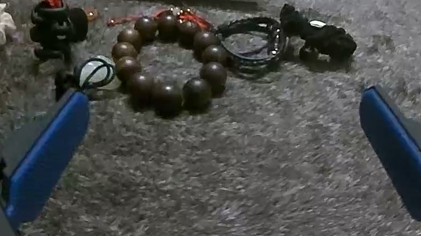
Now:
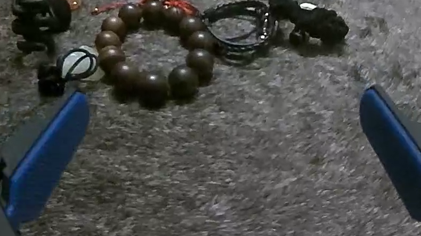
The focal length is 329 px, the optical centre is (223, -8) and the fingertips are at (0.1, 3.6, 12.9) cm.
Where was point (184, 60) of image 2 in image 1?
[198, 73]
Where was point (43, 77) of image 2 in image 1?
[60, 84]
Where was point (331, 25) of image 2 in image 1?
[339, 42]
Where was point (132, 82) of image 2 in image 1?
[148, 92]
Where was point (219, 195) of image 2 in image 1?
[230, 201]
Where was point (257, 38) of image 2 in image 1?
[268, 53]
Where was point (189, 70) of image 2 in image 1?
[203, 82]
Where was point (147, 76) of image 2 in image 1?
[162, 87]
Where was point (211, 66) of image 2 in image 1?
[224, 79]
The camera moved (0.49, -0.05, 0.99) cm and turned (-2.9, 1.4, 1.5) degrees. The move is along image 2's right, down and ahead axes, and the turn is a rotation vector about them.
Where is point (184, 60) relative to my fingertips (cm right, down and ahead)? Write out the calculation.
Match in image 1: (198, 73)
Lens distortion: small
Corrected for the turn = (198, 73) rotated by (2.9, -1.4, -1.5) degrees = (192, 56)
Shift in x = 192 - 184 = 8 px, too small to triangulate
Estimated depth ≈ 23.2 cm
Right of the camera = (x - centre x) × depth / focal length = (184 - 223) × 23.2 / 329 = -2.8 cm
Down from the camera = (y - centre y) × depth / focal length = (60 - (-8)) × 23.2 / 329 = 4.8 cm
Offset = (right, down, depth) - fingertips = (-2.8, 4.8, 23.2) - (0.1, 3.6, 12.9) = (-2.9, 1.2, 10.3) cm
Between the fingers? no
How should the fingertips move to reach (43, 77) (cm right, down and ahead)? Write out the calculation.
Match in image 1: (60, 84)
Lens distortion: too large to triangulate
Estimated depth ≈ 18.9 cm
Right of the camera ≈ -11.9 cm
Down from the camera ≈ 5.6 cm
Offset = (right, down, depth) - fingertips = (-11.9, 5.6, 18.9) - (0.1, 3.6, 12.9) = (-12.0, 2.0, 6.0) cm
Between the fingers? no
